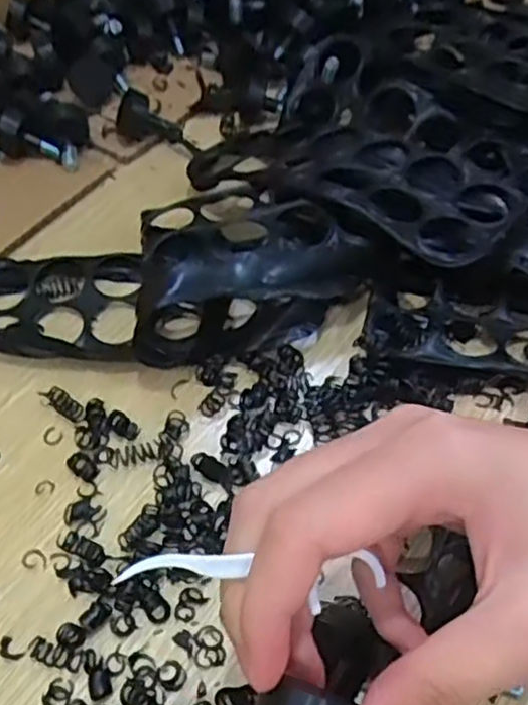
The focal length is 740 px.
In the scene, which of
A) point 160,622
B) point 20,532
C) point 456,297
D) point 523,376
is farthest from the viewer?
point 456,297

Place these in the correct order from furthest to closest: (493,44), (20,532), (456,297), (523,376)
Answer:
(493,44), (456,297), (523,376), (20,532)

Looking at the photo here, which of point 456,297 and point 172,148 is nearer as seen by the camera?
point 456,297

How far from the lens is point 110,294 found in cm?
37.4

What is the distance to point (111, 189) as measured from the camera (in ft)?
1.42

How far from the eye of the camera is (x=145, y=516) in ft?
0.92

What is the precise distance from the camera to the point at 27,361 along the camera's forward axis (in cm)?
34.3

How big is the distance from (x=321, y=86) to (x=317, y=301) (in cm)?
16.6

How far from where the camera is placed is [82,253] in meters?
0.39

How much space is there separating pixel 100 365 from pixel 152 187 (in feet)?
0.43

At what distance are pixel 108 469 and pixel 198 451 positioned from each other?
0.04 meters

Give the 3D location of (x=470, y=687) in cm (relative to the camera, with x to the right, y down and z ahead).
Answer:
(4.8, 7.8, 16.2)

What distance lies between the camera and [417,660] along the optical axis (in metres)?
0.17

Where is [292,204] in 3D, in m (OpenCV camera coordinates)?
(0.013, -0.065, 0.354)

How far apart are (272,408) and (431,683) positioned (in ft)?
0.54

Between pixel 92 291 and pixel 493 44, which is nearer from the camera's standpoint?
pixel 92 291

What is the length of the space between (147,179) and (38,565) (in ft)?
0.79

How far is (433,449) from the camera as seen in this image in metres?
0.17

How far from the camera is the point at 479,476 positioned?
0.16 m

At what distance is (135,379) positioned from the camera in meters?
0.34

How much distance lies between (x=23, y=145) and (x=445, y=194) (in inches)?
9.38

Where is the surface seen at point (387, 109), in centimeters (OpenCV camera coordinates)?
(6.2, -11.9, 39.7)

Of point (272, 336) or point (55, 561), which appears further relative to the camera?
point (272, 336)
